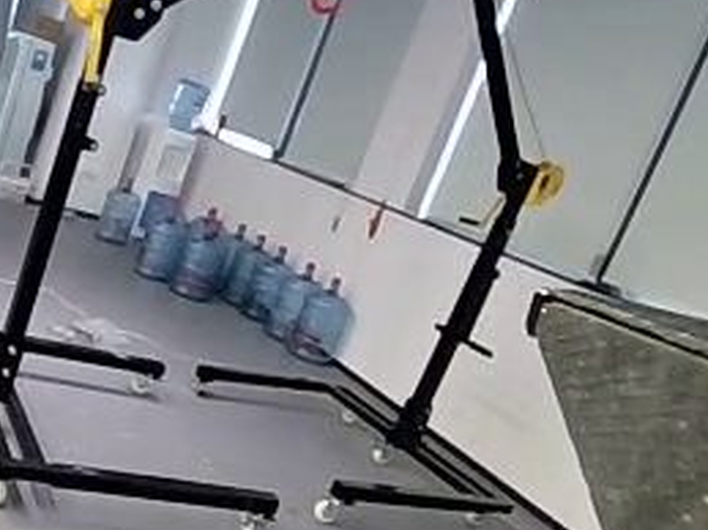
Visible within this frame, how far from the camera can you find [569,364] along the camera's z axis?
0.099 metres

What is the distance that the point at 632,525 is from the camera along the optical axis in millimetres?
90

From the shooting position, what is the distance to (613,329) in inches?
3.61

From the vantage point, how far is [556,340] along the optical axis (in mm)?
102
